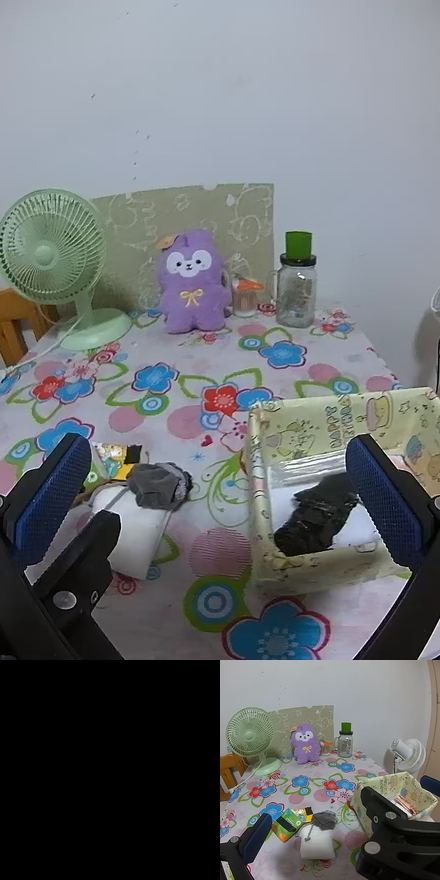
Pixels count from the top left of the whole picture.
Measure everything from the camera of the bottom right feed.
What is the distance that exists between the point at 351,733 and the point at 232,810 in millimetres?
633

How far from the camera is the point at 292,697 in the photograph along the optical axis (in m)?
0.55

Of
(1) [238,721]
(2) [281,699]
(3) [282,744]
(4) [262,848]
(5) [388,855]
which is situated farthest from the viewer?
(3) [282,744]

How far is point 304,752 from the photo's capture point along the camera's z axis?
578 millimetres

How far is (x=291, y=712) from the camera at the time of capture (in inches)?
23.16

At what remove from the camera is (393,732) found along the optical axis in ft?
2.75

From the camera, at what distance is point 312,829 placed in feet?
0.83

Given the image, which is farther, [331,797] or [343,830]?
[331,797]

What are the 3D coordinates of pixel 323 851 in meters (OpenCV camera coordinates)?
(-0.011, 0.169, 0.209)

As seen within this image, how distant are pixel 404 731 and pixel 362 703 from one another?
483 mm

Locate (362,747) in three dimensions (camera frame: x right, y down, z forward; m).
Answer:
(0.236, -0.160, 0.825)

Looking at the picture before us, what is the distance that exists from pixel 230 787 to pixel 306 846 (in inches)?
29.88

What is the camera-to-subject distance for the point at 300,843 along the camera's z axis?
0.790 feet

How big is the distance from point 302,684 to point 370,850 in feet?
2.37

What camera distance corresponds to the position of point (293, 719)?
611 millimetres

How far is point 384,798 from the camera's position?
8.2cm

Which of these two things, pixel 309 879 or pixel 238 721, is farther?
pixel 238 721

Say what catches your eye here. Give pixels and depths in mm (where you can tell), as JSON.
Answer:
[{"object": "crumpled gray sock", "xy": [324, 819], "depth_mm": 256}, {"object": "yellow packet", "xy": [303, 814], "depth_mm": 294}, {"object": "green tissue pack", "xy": [286, 826], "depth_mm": 243}, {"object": "green fan", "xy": [251, 735], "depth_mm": 378}, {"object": "floral tablecloth", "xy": [300, 784], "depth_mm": 451}, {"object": "glass jar", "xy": [345, 745]}]
